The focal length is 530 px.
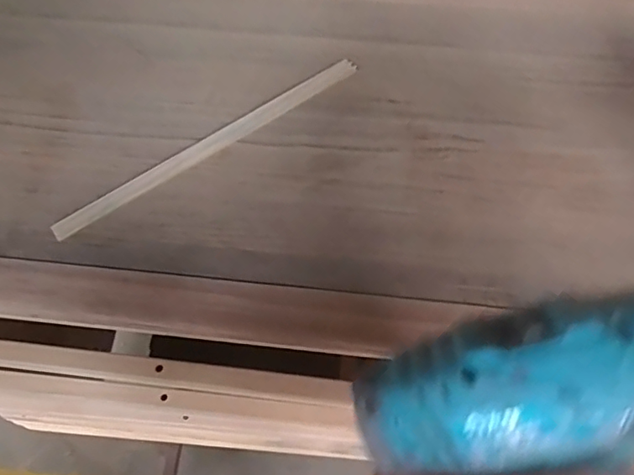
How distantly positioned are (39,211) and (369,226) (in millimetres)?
295

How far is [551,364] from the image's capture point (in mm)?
180

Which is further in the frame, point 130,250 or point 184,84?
point 184,84

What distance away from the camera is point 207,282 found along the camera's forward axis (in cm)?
44.3

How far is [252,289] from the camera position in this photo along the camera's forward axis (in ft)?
1.438

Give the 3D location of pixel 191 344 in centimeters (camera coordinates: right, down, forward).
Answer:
(-12.2, 10.4, 51.5)

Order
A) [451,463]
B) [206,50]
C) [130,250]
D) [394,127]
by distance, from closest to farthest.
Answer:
[451,463]
[130,250]
[394,127]
[206,50]

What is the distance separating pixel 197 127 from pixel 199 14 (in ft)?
0.603

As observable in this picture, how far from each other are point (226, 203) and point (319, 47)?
193 mm

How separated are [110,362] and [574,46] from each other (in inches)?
22.16

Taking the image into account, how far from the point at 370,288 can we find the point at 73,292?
246 millimetres

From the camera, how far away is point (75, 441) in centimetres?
135.4

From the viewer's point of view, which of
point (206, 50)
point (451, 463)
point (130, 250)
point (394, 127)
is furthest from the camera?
point (206, 50)

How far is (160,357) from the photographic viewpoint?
513mm

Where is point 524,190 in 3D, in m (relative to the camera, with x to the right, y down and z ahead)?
(0.189, -0.043, 0.478)

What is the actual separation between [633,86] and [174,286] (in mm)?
473

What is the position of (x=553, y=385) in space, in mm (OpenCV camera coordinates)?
(81, 50, 179)

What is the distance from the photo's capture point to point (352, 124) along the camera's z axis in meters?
0.505

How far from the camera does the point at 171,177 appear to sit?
0.487 metres

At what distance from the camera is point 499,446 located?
0.187m

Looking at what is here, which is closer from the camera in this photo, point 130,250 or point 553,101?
point 130,250

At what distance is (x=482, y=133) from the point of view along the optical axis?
1.648 feet

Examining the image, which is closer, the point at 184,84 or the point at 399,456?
the point at 399,456
